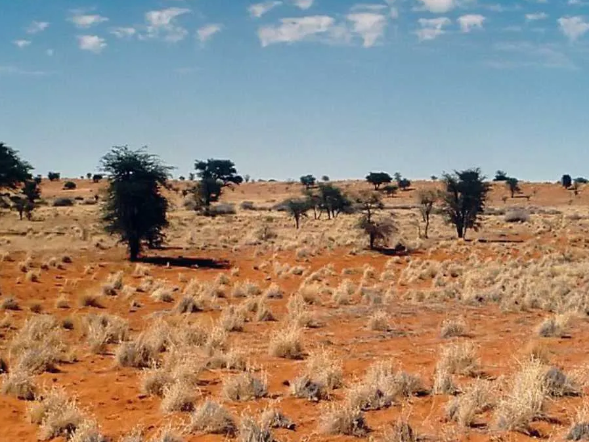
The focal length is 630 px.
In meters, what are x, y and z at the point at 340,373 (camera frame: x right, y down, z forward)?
(0.83, 2.74, 11.18)

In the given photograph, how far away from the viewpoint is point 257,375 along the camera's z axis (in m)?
11.1

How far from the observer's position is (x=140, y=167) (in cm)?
3462

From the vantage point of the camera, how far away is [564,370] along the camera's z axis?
36.5ft

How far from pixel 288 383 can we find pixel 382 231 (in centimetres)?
2968

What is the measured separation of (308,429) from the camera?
28.9ft

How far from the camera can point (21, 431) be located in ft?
29.5

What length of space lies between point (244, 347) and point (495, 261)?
67.3 ft

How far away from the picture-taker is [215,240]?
4468cm

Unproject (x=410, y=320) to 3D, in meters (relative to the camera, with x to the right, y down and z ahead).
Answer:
(3.31, 2.84, 17.78)

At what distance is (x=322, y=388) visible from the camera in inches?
417

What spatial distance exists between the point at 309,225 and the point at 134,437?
5073 centimetres

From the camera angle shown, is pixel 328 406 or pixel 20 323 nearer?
pixel 328 406

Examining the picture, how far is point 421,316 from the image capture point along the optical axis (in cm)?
1838

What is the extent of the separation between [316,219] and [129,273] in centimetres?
3988

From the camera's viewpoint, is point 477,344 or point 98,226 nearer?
point 477,344

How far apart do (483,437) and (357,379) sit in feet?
11.4

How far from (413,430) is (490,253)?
2975 centimetres

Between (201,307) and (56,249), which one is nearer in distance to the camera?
(201,307)

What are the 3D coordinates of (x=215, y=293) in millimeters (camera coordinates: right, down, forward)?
(-2845, 2599, 22529)

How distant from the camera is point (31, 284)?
24.0 meters

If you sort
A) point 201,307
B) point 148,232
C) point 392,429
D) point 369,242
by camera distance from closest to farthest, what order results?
point 392,429 → point 201,307 → point 148,232 → point 369,242

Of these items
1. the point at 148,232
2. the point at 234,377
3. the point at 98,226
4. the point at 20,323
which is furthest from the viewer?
the point at 98,226
